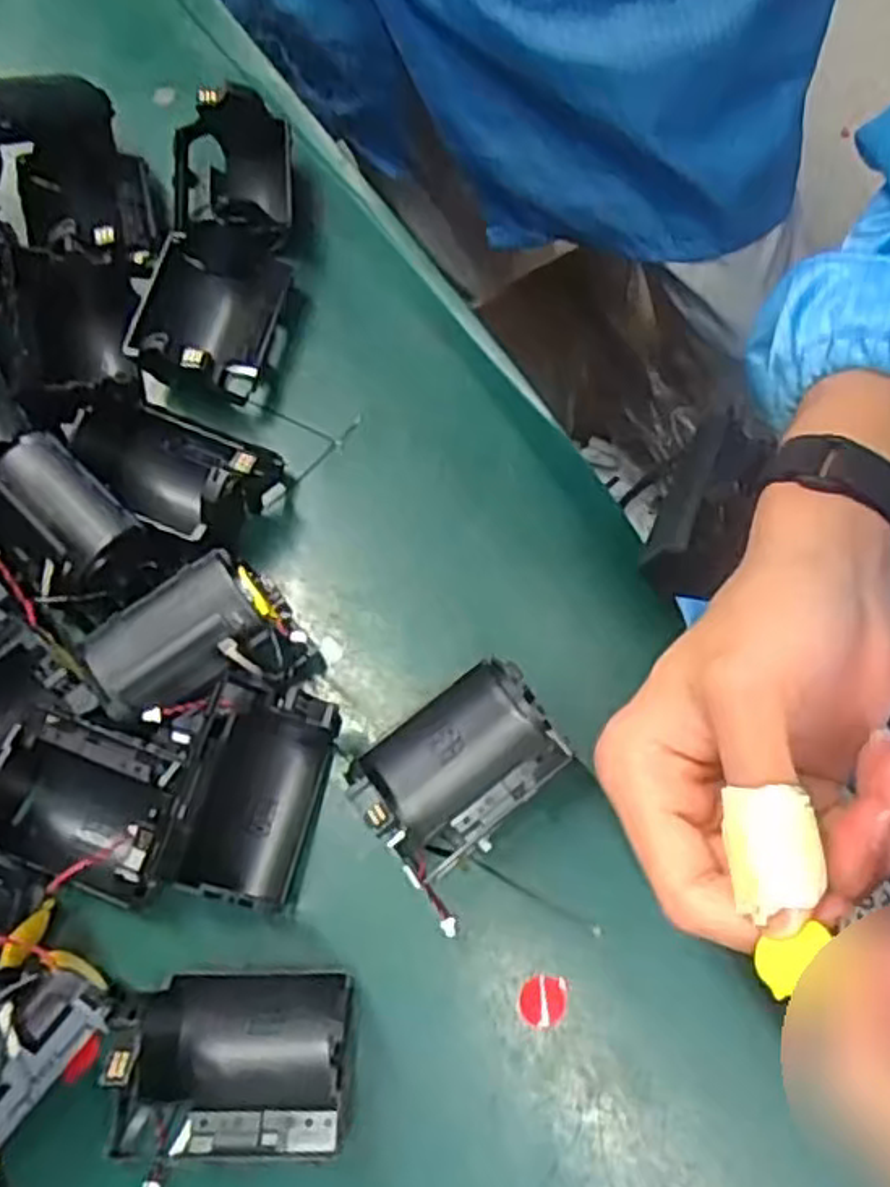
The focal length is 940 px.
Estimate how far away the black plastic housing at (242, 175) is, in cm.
43.6
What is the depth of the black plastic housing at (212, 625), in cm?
35.2
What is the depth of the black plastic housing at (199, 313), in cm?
41.4
